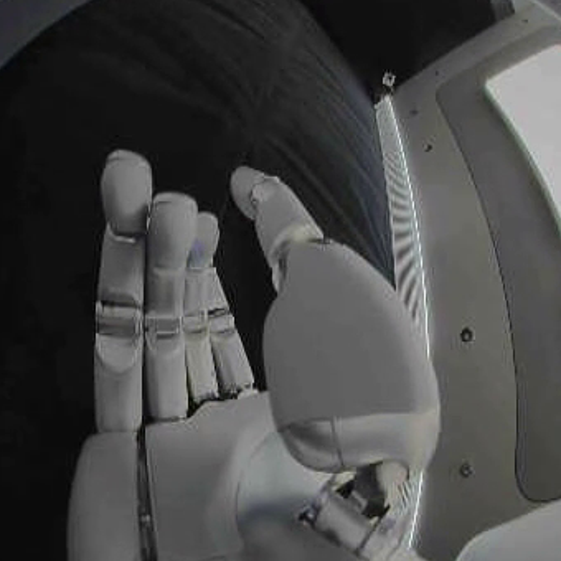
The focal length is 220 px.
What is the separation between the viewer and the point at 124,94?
491mm

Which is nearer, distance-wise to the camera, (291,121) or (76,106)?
(76,106)

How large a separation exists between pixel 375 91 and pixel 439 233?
2.00m

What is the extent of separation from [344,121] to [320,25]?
127.4 cm

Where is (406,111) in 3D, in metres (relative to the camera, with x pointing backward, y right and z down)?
(-2.096, 1.514, -1.543)

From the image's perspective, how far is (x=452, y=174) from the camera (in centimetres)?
150.4

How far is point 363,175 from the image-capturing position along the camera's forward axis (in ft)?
5.29

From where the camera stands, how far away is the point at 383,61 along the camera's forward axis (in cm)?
212.7

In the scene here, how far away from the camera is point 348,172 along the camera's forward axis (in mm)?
1433

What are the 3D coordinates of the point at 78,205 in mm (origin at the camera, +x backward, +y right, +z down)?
(-399, -503, -147)

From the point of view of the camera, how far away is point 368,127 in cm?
201.7

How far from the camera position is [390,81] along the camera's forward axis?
229.0 centimetres

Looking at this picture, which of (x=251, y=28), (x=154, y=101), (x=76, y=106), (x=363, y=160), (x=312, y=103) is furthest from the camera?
(x=363, y=160)

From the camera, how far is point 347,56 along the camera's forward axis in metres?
2.21

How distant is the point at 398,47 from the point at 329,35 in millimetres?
865

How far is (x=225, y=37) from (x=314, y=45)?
116.8 cm

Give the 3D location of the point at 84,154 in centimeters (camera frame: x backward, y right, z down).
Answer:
(-41.2, -52.0, -27.0)

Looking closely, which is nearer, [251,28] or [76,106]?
[76,106]

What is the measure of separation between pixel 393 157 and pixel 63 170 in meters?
2.54

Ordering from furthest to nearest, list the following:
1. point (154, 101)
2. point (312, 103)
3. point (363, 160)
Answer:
point (363, 160), point (312, 103), point (154, 101)

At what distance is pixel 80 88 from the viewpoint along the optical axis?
383 mm

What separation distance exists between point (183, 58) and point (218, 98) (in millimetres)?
200
